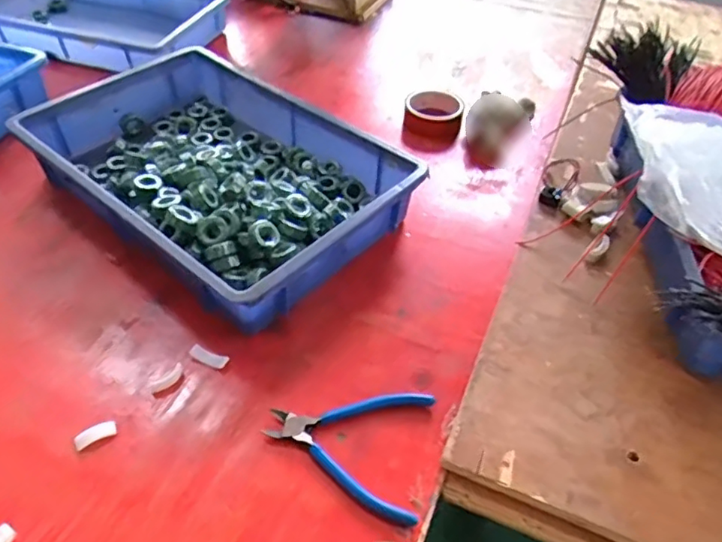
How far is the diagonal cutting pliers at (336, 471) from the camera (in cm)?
50.3
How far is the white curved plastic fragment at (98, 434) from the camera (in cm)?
50.0
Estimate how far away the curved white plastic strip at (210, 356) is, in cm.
56.2
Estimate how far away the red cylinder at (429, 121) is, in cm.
86.1
